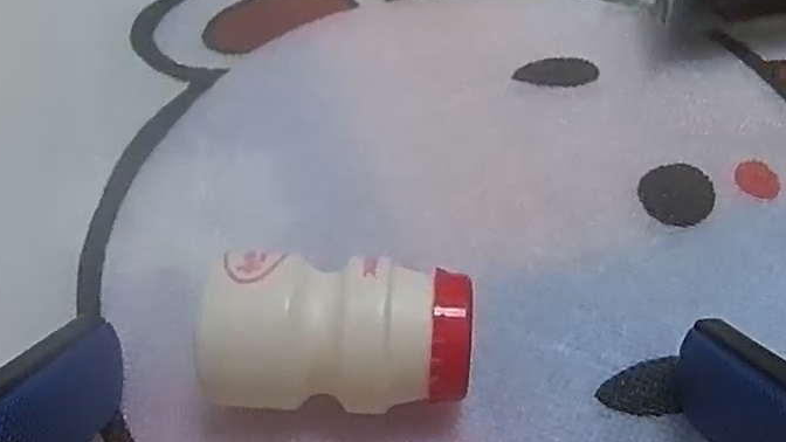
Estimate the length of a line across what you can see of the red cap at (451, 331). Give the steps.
True size ≈ 2.0 cm
Edges: (448, 401), (455, 274)
Size in the image = sqrt((455 - 448)^2 + (401 - 274)^2) = 127 px
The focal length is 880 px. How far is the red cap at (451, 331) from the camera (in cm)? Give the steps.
Distance from the camera = focal length * true size / size in the image = 880 * 2.0 / 127 = 13.9 cm
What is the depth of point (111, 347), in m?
0.133
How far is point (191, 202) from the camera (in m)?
0.180
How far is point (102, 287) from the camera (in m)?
0.161
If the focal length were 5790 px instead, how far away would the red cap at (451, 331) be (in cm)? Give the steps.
Distance from the camera = focal length * true size / size in the image = 5790 * 2.0 / 127 = 91.2 cm
